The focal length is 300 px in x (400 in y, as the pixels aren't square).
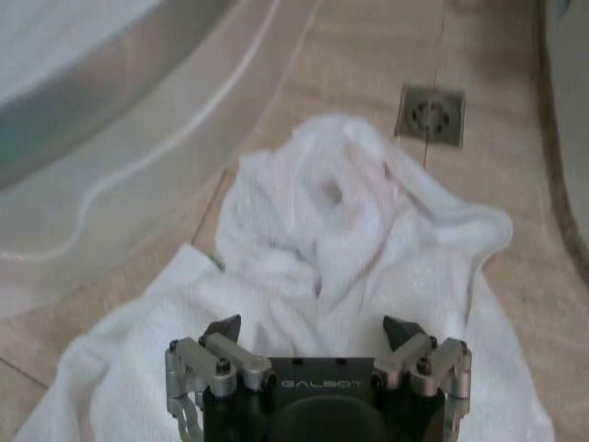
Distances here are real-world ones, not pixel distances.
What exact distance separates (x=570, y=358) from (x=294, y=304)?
0.876 ft

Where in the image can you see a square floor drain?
(430,114)

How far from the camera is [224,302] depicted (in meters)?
0.263

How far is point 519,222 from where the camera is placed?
0.343 meters

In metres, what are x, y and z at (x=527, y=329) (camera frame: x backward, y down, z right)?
(-0.294, 0.077, 0.229)

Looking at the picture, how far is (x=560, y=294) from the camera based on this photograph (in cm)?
30.5

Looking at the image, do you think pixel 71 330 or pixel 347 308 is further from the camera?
pixel 71 330

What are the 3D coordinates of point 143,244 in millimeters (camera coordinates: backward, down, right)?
(-385, 18, -202)

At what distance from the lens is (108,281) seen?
1.223 ft

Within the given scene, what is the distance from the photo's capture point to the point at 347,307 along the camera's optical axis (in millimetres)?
248

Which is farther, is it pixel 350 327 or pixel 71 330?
pixel 71 330

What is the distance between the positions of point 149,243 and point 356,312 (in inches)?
11.15

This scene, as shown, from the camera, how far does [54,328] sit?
354mm

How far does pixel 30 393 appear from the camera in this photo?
324mm

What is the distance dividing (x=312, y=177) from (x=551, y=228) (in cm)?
28.5

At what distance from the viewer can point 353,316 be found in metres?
0.243

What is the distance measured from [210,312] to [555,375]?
322 millimetres
